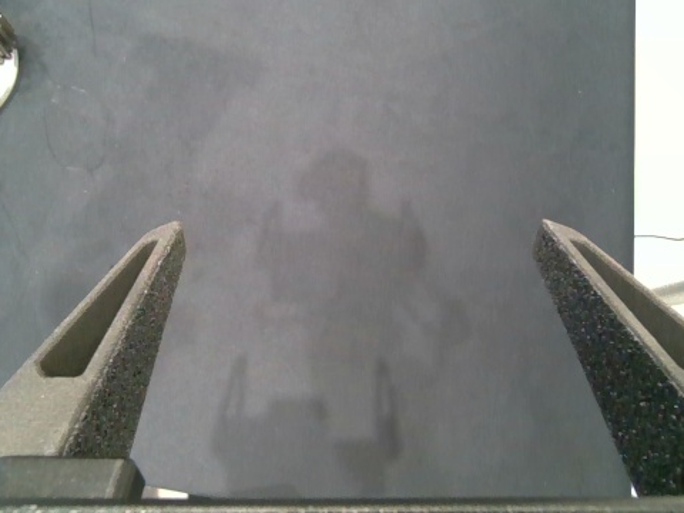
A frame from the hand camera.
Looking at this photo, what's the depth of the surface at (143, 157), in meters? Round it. Roughly 0.36 m.
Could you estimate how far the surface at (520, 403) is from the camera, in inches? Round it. Looks like 14 in.
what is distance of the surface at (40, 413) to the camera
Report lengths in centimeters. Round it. Roughly 7 cm.
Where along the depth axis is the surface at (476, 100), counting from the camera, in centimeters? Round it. Around 41 cm.
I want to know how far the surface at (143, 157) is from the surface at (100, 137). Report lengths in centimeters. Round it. Approximately 4 cm.
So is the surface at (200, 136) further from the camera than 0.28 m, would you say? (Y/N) Y
